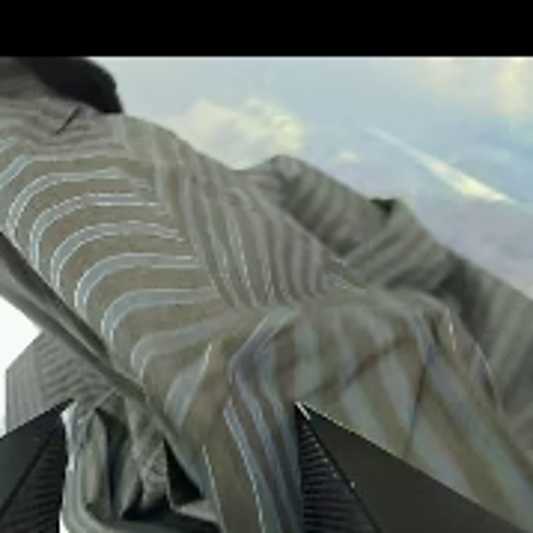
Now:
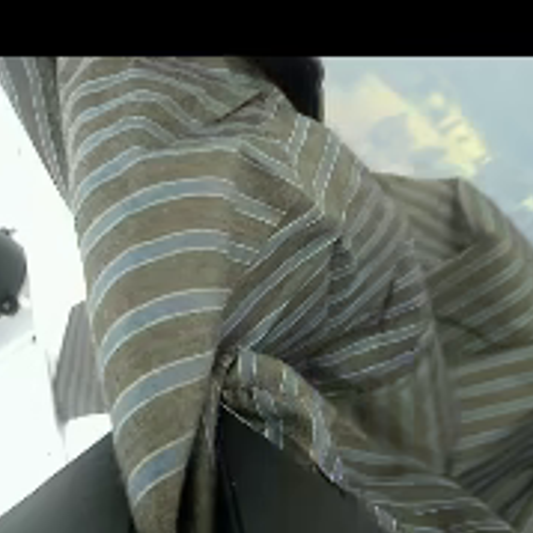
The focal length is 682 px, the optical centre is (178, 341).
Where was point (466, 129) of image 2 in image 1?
[283, 117]
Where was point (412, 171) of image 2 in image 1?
[251, 161]
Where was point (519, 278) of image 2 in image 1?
[338, 201]
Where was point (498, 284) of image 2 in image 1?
[325, 210]
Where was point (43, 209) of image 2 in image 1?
out of view
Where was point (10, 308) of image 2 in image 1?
out of view
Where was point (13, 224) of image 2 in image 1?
out of view
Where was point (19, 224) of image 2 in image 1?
out of view
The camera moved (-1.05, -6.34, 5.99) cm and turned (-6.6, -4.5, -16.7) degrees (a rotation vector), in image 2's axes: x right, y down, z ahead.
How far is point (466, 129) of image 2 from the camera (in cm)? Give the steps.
Same point in image 1: (283, 117)
Lens distortion: small
Corrected for the turn = (283, 117) rotated by (6.6, 4.5, 16.7) degrees = (420, 73)
Disparity in y = 73 - 129 = -56 px
Pixels from centre = 73 - 341 = -268 px
Depth = (focal length · move down - pixels from centre · move ahead) / disparity = (682 · (-6.34) - (-268) · 5.99) / (-56) = (-4323.88 - (-1605.32)) / (-56) = -2718.56 / (-56) = 48.5 cm
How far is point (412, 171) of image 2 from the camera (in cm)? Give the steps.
Same point in image 1: (251, 161)
Lens distortion: small
Corrected for the turn = (251, 161) rotated by (6.6, 4.5, 16.7) degrees = (372, 110)
Disparity in y = 110 - 171 = -61 px
Pixels from centre = 110 - 341 = -231 px
Depth = (focal length · move down - pixels from centre · move ahead) / disparity = (682 · (-6.34) - (-231) · 5.99) / (-61) = (-4323.88 - (-1383.69)) / (-61) = -2940.19 / (-61) = 48.2 cm
